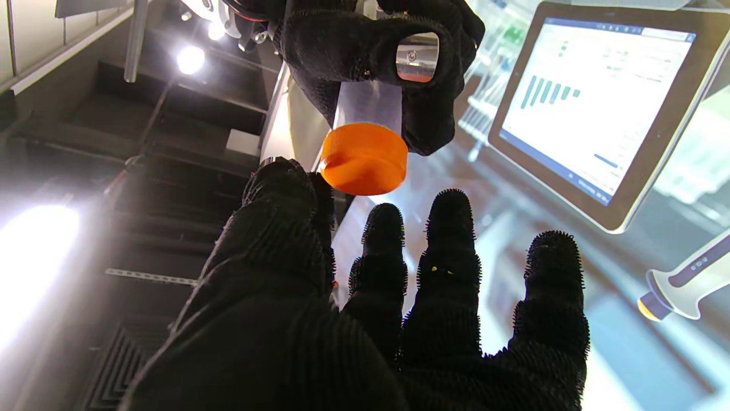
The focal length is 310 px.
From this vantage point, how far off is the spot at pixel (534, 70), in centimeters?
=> 76.4cm.
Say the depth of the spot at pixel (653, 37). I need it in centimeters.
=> 56.6cm.
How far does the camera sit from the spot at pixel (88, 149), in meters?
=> 3.133m.
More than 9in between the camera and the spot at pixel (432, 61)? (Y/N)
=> N.
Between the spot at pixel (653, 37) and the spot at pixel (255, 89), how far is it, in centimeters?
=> 480.4cm.
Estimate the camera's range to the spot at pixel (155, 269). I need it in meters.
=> 2.765m.
